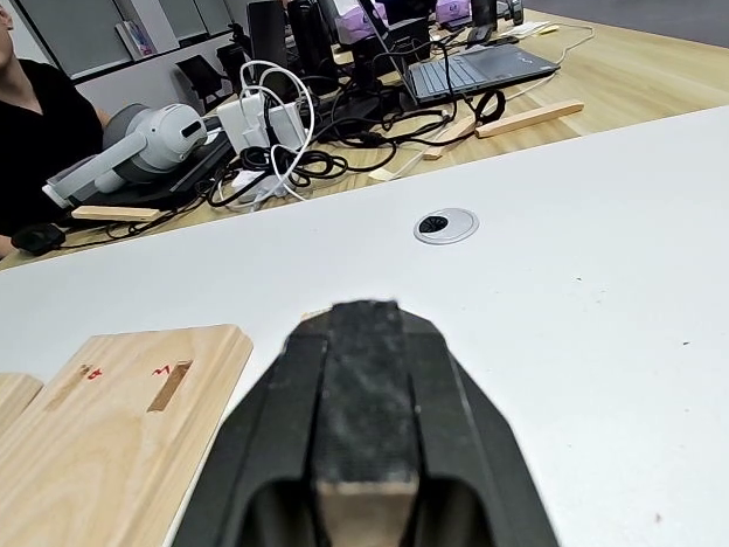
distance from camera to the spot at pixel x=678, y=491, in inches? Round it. approx. 5 inches
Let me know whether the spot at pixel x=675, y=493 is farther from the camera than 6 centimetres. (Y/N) Y
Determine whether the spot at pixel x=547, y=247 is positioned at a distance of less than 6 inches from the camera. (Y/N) N
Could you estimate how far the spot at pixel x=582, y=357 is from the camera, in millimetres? approx. 191 millimetres
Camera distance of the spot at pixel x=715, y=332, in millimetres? approx. 183 millimetres
